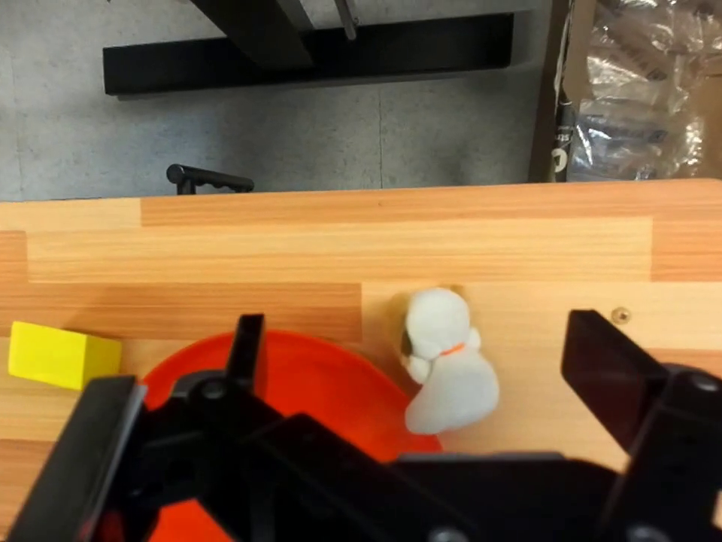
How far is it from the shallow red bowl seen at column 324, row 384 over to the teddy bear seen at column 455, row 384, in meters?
I get 0.073m.
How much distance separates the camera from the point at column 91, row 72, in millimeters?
About 869mm from the camera.
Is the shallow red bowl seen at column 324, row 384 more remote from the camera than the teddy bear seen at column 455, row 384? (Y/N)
Y.
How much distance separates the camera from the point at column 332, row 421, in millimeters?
Estimated at 284mm.
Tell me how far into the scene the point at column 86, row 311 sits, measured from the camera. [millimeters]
I'd say 296mm.
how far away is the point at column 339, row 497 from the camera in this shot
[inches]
Approximately 3.0in.
